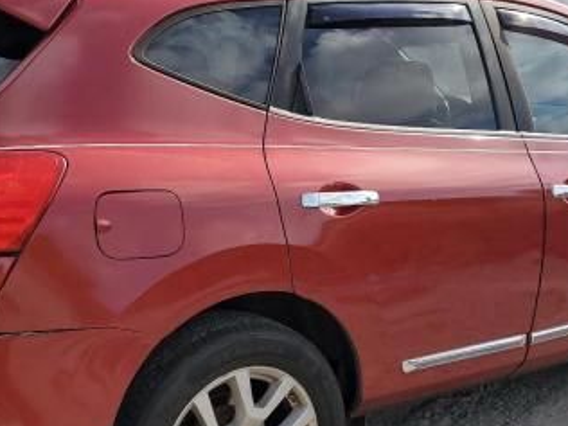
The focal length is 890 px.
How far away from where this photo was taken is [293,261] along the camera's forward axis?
99.1 inches

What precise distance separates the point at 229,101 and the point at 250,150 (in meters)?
0.16

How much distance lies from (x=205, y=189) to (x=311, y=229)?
36 centimetres

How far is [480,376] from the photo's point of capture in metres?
3.13

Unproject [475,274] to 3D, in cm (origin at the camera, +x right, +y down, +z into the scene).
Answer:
(64, 20, 295)

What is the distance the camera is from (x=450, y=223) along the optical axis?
2.86m

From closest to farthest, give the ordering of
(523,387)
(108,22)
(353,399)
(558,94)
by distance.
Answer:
(108,22), (353,399), (558,94), (523,387)

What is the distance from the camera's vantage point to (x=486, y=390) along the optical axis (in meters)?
3.99

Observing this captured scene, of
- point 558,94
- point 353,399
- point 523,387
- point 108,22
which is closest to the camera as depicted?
point 108,22

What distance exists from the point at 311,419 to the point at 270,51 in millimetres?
1114

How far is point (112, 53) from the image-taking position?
7.82ft

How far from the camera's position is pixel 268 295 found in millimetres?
2583

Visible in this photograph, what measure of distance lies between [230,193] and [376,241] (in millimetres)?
521

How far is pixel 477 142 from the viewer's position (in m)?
3.05

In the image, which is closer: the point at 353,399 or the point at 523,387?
the point at 353,399

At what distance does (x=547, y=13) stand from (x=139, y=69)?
178 cm

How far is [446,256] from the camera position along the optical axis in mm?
2865

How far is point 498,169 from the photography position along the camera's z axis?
3036 mm

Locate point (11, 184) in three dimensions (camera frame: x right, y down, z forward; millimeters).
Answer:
(-648, -68, 2139)

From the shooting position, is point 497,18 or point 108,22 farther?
point 497,18

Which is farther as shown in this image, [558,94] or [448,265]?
[558,94]

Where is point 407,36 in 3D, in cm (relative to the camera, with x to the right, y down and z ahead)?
(42, -60, 304)

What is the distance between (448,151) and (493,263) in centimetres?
41
